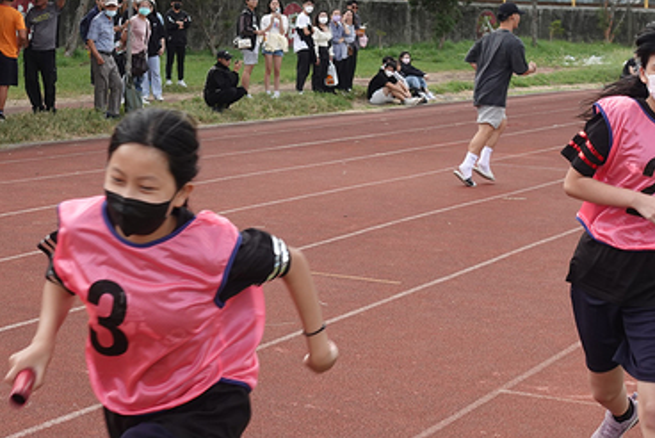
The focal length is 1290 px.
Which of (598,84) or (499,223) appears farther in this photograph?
(598,84)

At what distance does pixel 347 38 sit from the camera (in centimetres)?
2470

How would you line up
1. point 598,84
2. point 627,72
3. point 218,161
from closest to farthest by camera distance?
point 627,72, point 218,161, point 598,84

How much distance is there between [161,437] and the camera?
3144 mm

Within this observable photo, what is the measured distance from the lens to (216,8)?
34753 mm

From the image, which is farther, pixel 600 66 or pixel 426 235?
pixel 600 66

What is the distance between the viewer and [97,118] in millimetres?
18539

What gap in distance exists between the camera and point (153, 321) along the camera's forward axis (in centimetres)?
316

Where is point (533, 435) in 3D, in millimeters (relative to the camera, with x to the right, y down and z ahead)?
(854, 900, 5456)

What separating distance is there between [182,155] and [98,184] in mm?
9920

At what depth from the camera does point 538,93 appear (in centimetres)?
3124

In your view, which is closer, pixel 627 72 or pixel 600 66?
pixel 627 72

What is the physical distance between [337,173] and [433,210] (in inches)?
106

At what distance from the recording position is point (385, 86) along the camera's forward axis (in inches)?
986

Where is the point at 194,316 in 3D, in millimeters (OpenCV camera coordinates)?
(-328, 240, 3195)

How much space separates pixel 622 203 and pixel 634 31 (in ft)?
182

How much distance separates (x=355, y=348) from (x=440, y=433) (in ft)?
4.59

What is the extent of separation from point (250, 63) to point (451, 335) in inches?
661

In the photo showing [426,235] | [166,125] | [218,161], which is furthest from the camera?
[218,161]

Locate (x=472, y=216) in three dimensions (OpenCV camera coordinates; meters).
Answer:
(1.26, -0.02, 11.35)

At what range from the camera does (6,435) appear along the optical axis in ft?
17.2

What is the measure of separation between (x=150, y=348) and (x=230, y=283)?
256mm

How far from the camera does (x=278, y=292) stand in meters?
8.04
